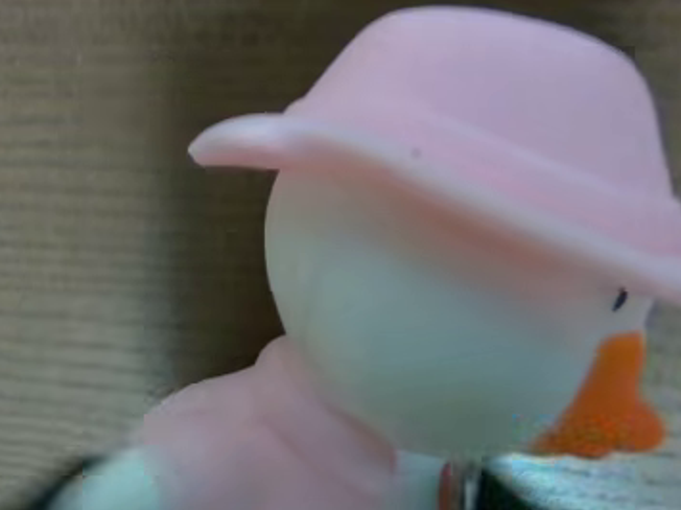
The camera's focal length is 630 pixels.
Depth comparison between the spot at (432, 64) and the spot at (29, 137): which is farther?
The spot at (29, 137).
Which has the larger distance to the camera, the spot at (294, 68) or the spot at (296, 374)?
The spot at (294, 68).
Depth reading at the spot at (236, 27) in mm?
Approx. 113mm.
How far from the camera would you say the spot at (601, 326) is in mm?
Approx. 80mm.
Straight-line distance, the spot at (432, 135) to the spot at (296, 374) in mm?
Approx. 36mm.
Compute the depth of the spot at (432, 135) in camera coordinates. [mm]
Approx. 73mm.
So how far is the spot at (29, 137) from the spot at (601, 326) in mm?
Approx. 107mm.
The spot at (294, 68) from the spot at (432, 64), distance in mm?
Approx. 44mm.
